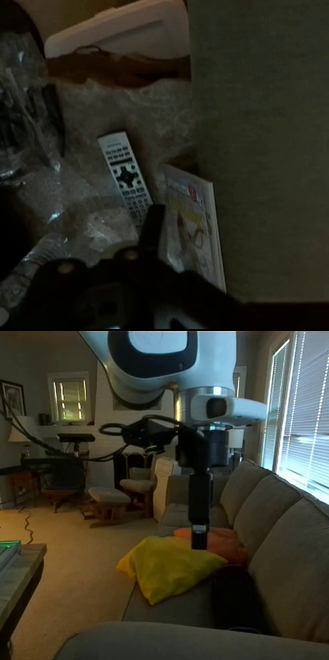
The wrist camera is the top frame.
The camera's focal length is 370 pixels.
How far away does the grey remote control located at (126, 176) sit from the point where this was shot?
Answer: 64.9 centimeters
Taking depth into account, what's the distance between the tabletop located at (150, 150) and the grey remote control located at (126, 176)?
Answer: 6.4 centimeters
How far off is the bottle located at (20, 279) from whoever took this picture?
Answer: 60.6 centimeters
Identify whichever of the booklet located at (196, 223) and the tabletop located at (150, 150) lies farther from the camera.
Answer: the tabletop
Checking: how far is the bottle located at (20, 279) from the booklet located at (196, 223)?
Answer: 29.9 centimeters
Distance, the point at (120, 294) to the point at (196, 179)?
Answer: 39.6 centimeters
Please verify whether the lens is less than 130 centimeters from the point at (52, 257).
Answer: yep
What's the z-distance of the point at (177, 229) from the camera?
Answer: 62.7 centimeters
